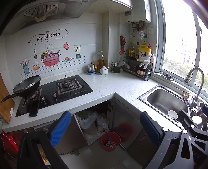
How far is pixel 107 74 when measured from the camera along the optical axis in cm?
97.3

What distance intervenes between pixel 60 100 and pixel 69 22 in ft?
2.72

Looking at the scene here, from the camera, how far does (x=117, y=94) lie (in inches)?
23.90

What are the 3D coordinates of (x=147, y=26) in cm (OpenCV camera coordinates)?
(50.6, -69.7, 67.7)

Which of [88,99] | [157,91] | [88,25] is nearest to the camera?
[88,99]

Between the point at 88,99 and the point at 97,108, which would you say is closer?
the point at 88,99

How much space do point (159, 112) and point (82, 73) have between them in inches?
35.42

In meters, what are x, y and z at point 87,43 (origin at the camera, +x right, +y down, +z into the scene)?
(-0.205, -0.509, 0.891)

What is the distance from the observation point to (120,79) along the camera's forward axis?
32.90 inches

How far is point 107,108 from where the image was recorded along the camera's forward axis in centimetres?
90.1

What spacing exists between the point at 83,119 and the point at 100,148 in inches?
22.29

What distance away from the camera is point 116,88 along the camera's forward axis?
67.7cm

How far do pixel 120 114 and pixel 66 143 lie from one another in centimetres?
64.9

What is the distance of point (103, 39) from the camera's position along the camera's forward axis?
3.078 feet

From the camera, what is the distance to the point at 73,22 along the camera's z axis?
0.69 m

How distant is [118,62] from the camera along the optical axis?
1.04 meters

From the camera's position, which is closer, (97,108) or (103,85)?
(103,85)
